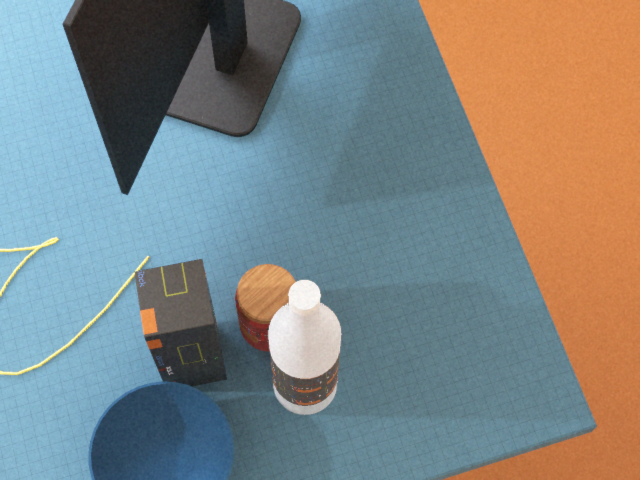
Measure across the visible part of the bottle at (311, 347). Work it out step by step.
Physical size ≈ 7.1 cm
Edges: (270, 347), (339, 347)
Size in the image = 339 - 270 = 69 px
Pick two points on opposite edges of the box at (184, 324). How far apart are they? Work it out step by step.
Physical size ≈ 7.4 cm
Edges: (143, 332), (215, 319)
Size in the image = √((215 - 143)² + (332 - 319)²) = 73 px
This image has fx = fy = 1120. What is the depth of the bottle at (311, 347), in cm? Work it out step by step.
Distance = focal length · physical size / size in the image = 1120 · 7.1 / 69 = 115.2 cm
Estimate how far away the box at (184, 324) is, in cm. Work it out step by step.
Distance = focal length · physical size / size in the image = 1120 · 7.4 / 73 = 113.5 cm
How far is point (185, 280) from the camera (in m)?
1.172
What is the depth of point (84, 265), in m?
1.397
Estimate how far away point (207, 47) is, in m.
1.514
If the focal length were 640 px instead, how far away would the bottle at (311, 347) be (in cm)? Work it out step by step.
Distance = focal length · physical size / size in the image = 640 · 7.1 / 69 = 65.9 cm
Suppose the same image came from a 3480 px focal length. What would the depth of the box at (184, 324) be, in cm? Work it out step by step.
Distance = focal length · physical size / size in the image = 3480 · 7.4 / 73 = 352.8 cm
